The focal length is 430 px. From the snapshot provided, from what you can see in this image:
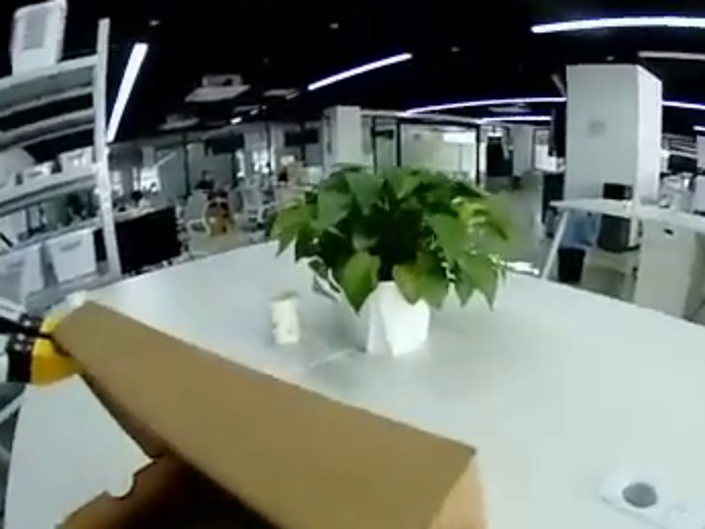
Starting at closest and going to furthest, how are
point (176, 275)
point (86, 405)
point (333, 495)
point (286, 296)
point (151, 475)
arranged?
1. point (333, 495)
2. point (151, 475)
3. point (86, 405)
4. point (286, 296)
5. point (176, 275)

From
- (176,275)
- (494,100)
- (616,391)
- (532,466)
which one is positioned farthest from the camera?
(494,100)

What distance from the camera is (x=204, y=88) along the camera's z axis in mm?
5503

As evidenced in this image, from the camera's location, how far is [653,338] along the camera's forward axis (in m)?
0.644

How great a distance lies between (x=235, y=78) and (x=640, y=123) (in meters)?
5.365

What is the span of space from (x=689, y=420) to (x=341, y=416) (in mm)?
536

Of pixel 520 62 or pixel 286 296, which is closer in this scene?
pixel 286 296

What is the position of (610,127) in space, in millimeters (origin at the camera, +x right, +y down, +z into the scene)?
(3114, -1899, 4541)

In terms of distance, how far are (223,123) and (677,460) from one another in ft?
22.499

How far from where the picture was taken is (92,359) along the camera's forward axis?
19.9cm

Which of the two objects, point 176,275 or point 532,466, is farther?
point 176,275

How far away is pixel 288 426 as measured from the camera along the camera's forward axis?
4.95 inches

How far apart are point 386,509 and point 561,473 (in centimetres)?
37.4

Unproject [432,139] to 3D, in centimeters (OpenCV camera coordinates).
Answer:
(113.9, -191.0, 619.1)

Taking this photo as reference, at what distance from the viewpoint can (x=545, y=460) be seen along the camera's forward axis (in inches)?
15.21

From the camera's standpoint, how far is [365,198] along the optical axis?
53.9 centimetres

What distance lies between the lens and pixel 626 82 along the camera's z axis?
424.4 centimetres

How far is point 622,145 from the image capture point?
14.616ft

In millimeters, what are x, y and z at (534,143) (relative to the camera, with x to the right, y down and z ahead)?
(2530, -1846, 5651)

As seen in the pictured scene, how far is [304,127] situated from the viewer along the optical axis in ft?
21.779

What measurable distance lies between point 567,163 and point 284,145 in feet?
14.368

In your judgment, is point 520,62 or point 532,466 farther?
point 520,62

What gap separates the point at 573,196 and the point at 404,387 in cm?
537.3
